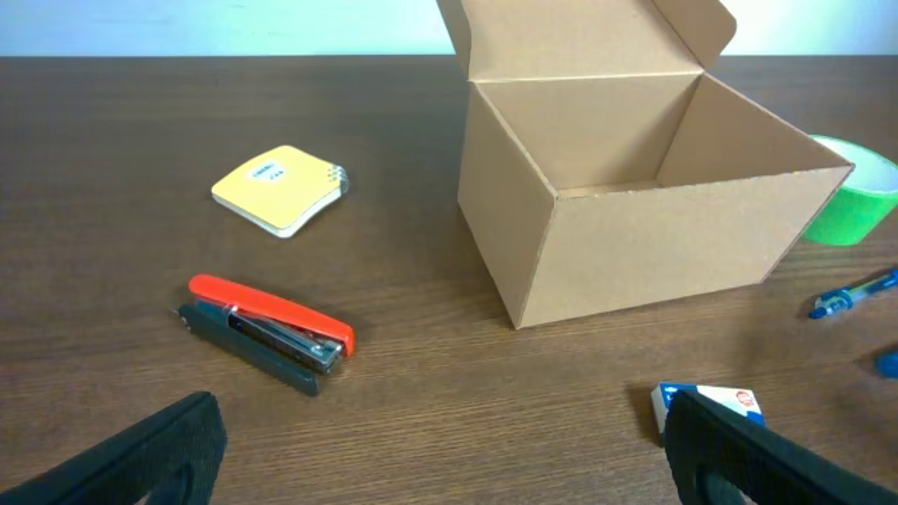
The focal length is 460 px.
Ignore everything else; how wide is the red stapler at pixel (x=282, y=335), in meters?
Roughly 0.038 meters
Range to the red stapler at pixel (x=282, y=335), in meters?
Roughly 0.249 meters
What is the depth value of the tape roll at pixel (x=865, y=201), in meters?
Roughly 0.336 meters
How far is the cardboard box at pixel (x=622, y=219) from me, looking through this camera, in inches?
Roughly 9.4 inches
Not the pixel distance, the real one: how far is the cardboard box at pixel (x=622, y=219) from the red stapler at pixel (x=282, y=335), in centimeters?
Roughly 19.3 centimeters
